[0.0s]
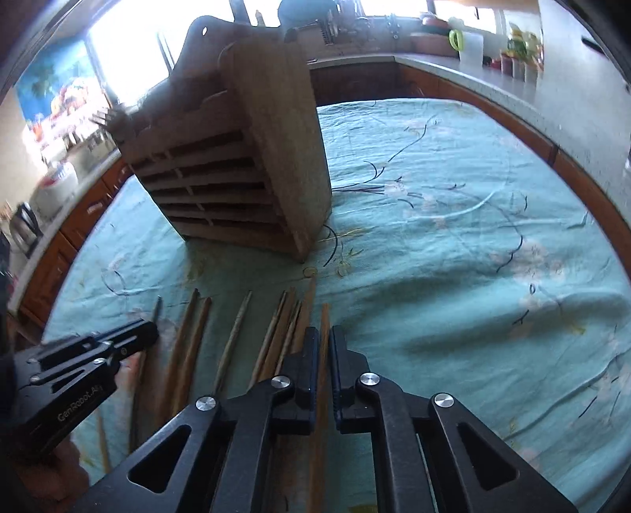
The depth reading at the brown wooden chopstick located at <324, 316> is 0.135 m.
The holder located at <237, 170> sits 0.114 m from the camera.
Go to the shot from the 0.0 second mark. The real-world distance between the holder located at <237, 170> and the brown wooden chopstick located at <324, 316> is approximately 0.093 m.
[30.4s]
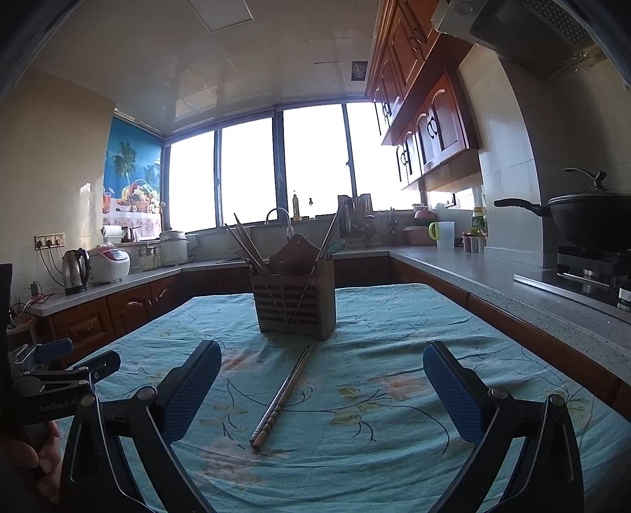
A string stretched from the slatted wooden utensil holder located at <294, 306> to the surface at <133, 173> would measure 2.326 m.
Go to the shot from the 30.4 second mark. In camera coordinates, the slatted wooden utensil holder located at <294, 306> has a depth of 0.423 m.
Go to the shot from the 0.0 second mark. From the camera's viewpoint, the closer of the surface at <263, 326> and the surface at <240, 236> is the surface at <263, 326>.
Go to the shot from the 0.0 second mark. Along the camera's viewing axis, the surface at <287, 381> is 0.073 m out.
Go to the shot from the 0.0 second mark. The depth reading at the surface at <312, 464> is 0.087 m.
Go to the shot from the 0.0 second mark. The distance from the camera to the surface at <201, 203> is 0.151 m.
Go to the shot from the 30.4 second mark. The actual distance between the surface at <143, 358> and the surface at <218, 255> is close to 1.838 m.
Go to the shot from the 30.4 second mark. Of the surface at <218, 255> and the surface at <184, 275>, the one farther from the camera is the surface at <218, 255>.
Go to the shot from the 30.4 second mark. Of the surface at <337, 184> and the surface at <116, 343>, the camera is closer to the surface at <116, 343>.
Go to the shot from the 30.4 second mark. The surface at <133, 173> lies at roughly 1.650 m from the camera.
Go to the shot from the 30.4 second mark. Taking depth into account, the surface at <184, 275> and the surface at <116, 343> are 1.267 m apart.
